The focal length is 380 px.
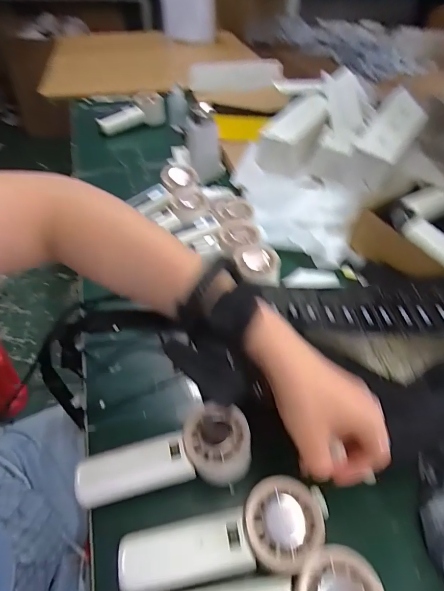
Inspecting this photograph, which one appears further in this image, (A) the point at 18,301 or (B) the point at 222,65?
(A) the point at 18,301

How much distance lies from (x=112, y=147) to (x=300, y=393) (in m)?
0.793

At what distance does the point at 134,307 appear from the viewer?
47.6 centimetres

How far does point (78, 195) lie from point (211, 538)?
0.941 ft

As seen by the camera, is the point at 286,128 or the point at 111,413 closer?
the point at 111,413

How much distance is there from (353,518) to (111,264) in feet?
1.050

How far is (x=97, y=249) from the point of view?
27.4 cm

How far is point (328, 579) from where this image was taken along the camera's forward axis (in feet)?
0.882

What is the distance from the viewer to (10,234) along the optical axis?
0.277 meters

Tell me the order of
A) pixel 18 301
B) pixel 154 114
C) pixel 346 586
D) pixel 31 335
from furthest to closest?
pixel 18 301, pixel 31 335, pixel 154 114, pixel 346 586

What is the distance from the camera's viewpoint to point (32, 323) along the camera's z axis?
1.342 metres

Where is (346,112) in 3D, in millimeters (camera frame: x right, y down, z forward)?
(246, -362, 752)

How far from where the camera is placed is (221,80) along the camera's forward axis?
3.123ft

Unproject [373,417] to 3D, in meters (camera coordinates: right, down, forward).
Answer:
(0.107, 0.086, 0.271)

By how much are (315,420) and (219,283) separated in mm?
118

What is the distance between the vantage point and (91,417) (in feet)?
1.297

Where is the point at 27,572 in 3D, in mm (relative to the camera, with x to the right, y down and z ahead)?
(-186, 265, 364)

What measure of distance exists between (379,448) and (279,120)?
0.663 metres

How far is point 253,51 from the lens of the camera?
1284mm

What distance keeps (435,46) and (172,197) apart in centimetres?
126.8

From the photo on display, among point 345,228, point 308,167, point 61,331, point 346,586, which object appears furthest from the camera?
point 308,167

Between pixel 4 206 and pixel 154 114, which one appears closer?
pixel 4 206

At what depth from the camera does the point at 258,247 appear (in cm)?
50.8
